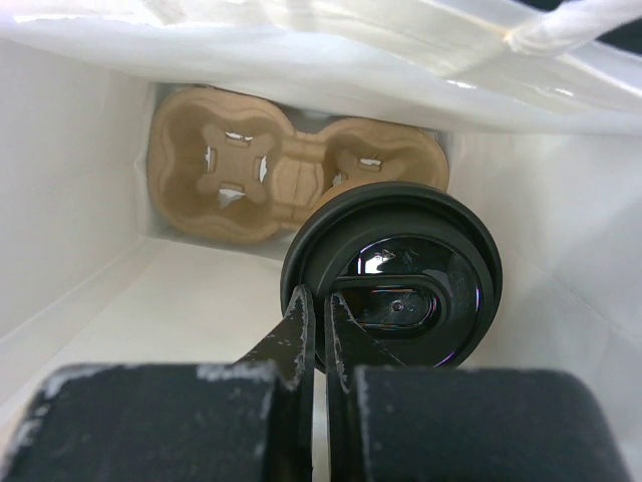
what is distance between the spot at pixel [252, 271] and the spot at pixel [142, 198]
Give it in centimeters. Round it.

~10 centimetres

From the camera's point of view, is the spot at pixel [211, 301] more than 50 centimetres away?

no

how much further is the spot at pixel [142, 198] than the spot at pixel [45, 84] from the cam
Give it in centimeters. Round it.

~13 centimetres

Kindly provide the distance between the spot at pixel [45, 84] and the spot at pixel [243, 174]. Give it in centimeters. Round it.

~17 centimetres

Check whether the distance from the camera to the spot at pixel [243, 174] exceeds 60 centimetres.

no

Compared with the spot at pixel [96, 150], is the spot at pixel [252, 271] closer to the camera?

no

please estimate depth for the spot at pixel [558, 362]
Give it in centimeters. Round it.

~17 centimetres

